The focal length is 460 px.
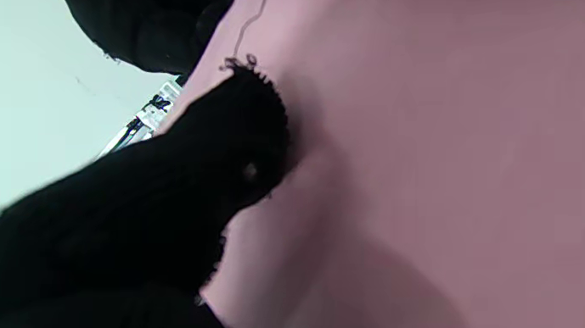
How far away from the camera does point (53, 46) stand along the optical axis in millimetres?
1048

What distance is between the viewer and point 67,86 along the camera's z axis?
110.4cm

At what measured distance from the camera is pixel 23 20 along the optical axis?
3.255 ft

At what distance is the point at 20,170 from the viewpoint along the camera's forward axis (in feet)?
3.678

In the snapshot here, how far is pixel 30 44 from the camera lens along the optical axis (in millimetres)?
1020

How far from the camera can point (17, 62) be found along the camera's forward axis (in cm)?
101.9
